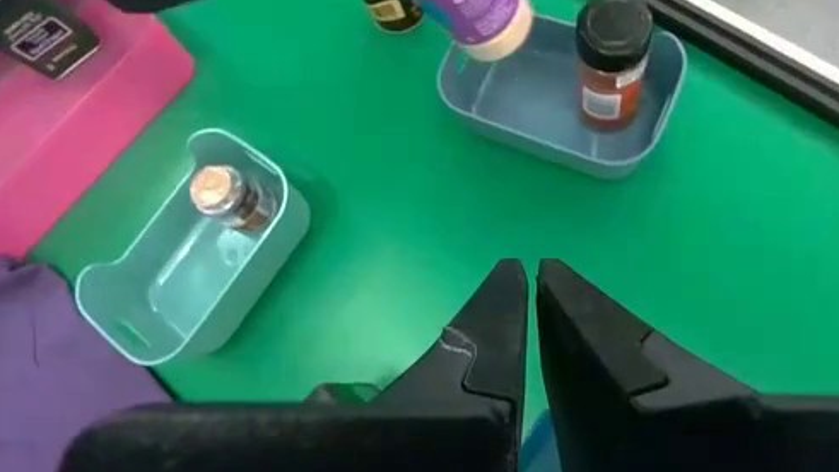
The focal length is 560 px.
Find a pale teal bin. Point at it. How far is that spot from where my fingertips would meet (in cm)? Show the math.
Where the fingertips would meet: at (542, 289), depth ≈ 10.9 cm
Pale teal bin: at (166, 300), depth ≈ 42.8 cm
Ahead = object depth - fingertip depth = 42.8 - 10.9 = 31.9 cm
Right of the fingertips ≈ -26.1 cm
Down from the fingertips ≈ 6.4 cm
Distance = sqrt(ahead^2 + right^2 + down^2) = sqrt(31.9^2 + (-26.1)^2 + 6.4^2) = 41.7 cm
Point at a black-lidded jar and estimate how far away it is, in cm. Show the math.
Location: (614, 33)
Opposite edges: (581, 60), (646, 60)
Size in the image = 646 - 581 = 65 px
Physical size ≈ 3.8 cm
Distance from the camera = focal length * physical size / size in the image = 560 * 3.8 / 65 = 32.7 cm
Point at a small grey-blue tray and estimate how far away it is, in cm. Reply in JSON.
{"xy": [515, 96], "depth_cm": 43.5}
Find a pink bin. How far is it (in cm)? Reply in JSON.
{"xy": [74, 113], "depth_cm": 42.2}
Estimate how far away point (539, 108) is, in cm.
42.9
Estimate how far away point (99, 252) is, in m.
0.455
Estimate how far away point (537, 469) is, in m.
0.351
